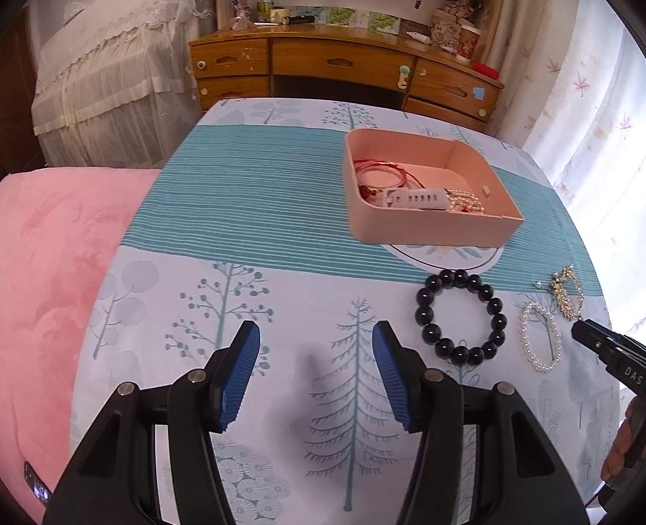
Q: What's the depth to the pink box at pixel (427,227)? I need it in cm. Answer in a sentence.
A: The pink box at pixel (427,227) is at a depth of 20.6cm.
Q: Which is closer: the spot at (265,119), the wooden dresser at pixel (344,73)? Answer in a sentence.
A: For the spot at (265,119) versus the wooden dresser at pixel (344,73), closer to the camera is the spot at (265,119).
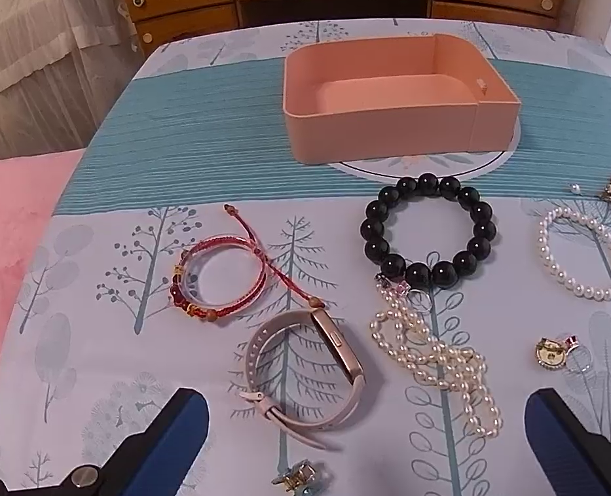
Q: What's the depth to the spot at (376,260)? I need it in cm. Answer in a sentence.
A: The spot at (376,260) is at a depth of 23.9cm.
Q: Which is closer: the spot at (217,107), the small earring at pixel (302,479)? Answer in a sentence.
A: For the spot at (217,107) versus the small earring at pixel (302,479), closer to the camera is the small earring at pixel (302,479).
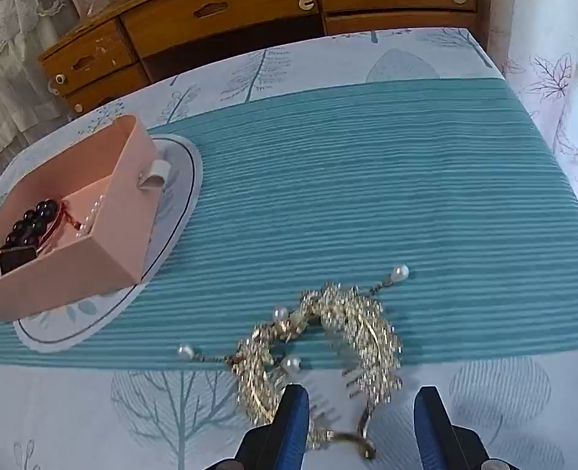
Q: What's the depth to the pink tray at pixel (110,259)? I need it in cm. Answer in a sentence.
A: The pink tray at pixel (110,259) is at a depth of 19.9cm.
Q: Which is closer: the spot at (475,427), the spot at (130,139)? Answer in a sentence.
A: For the spot at (475,427) versus the spot at (130,139), closer to the camera is the spot at (475,427).
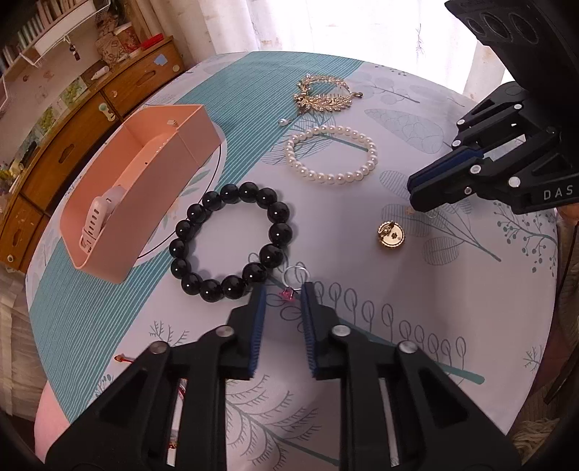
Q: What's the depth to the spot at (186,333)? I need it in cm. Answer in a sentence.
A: The spot at (186,333) is at a depth of 12.8cm.
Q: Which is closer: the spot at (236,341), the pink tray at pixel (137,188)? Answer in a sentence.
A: For the spot at (236,341) versus the pink tray at pixel (137,188), closer to the camera is the spot at (236,341).
